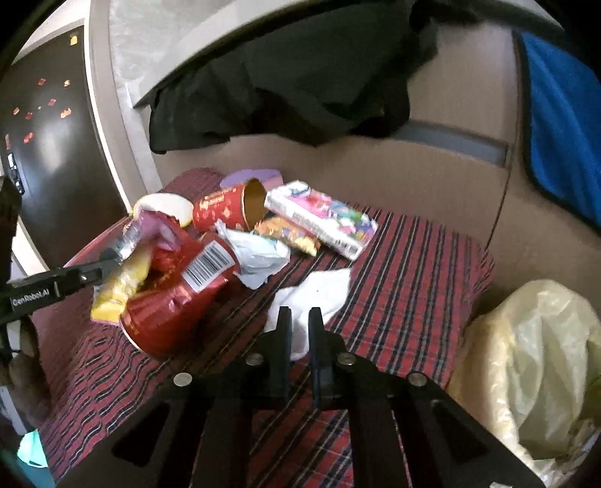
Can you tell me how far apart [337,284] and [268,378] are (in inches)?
4.34

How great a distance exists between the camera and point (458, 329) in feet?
0.481

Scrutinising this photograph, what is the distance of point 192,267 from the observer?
145mm

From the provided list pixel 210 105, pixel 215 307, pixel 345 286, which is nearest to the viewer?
pixel 345 286

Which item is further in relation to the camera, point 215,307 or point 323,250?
point 323,250

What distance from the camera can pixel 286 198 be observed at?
0.753ft

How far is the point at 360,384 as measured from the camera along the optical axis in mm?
60

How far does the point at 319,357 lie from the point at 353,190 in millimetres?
263

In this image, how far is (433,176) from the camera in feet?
0.720

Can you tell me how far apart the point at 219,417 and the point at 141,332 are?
0.122 meters

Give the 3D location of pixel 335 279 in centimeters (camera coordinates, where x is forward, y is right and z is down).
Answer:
(17.1, 2.8, 1.9)

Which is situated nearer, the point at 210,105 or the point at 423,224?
the point at 423,224

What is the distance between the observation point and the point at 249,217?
0.827 ft

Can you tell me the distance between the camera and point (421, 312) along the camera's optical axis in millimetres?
167

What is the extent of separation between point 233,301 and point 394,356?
5.70 inches

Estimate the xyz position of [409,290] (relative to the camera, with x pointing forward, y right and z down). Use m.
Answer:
(0.186, 0.097, 0.032)

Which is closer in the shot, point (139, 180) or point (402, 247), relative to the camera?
point (402, 247)

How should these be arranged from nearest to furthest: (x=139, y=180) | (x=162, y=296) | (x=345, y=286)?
(x=162, y=296), (x=345, y=286), (x=139, y=180)

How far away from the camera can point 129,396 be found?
130mm

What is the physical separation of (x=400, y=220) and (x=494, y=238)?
12.6 centimetres

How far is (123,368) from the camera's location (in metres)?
0.151

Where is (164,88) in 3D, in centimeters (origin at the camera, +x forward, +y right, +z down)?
(36.9, -31.7, -39.1)

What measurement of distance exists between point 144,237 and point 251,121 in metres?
0.247
